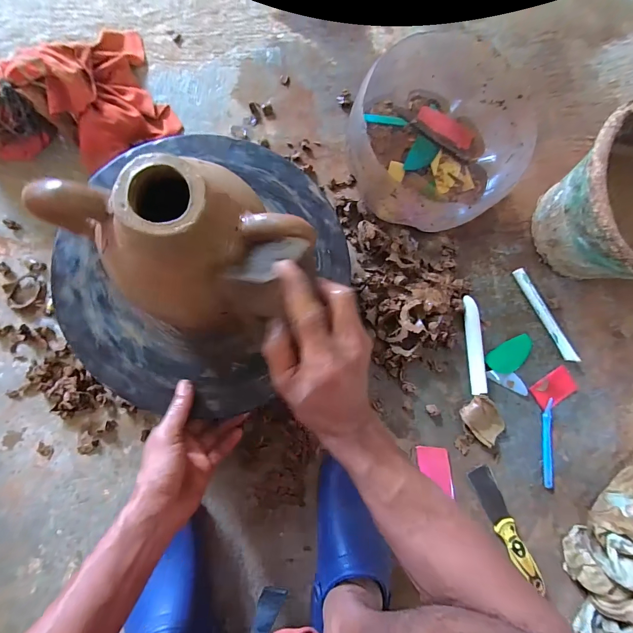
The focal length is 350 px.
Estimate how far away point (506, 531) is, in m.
0.503
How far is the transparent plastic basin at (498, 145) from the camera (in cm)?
51.5
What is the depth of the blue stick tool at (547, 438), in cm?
55.2
